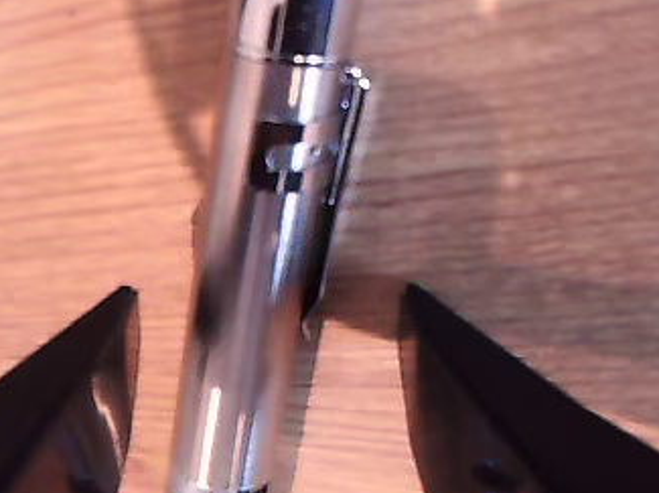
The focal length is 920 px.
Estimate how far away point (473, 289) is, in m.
0.131
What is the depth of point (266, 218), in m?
0.122
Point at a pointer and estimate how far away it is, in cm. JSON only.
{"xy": [272, 220], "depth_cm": 12.2}
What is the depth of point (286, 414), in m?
0.150
